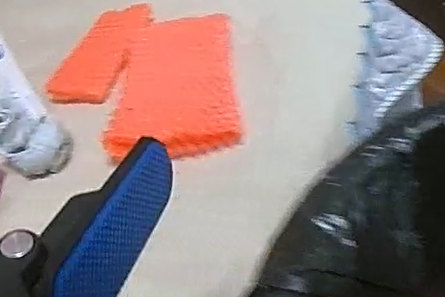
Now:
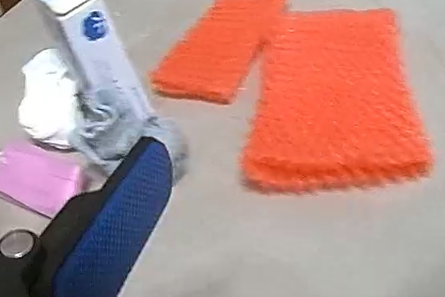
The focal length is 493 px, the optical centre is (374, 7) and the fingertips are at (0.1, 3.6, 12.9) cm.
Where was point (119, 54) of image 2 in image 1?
[15, 70]
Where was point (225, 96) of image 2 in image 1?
[100, 97]
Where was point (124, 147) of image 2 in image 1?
[23, 141]
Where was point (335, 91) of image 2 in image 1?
[177, 85]
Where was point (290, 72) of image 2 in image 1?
[146, 73]
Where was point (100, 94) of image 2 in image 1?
[0, 101]
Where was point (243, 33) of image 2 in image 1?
[114, 45]
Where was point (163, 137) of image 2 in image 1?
[50, 131]
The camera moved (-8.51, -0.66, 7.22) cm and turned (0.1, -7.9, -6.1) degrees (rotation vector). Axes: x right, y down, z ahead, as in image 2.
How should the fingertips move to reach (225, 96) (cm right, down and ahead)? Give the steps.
Same point in image 1: (100, 97)
Lens distortion: too large to triangulate
Estimated depth ≈ 32.0 cm
Right of the camera ≈ -10.1 cm
Down from the camera ≈ 6.1 cm
From the fingertips = (right, down, depth) - fingertips = (-10.1, 6.1, 32.0) - (0.1, 3.6, 12.9) = (-10.2, 2.5, 19.1) cm
Between the fingers? no
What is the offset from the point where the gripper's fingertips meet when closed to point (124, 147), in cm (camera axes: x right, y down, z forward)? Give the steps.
Same point in image 1: (23, 141)
Lens distortion: too large to triangulate
Estimated depth ≈ 24.6 cm
Right of the camera ≈ -14.2 cm
Down from the camera ≈ 8.0 cm
From the fingertips = (right, down, depth) - fingertips = (-14.2, 8.0, 24.6) - (0.1, 3.6, 12.9) = (-14.3, 4.4, 11.7) cm
Between the fingers? no
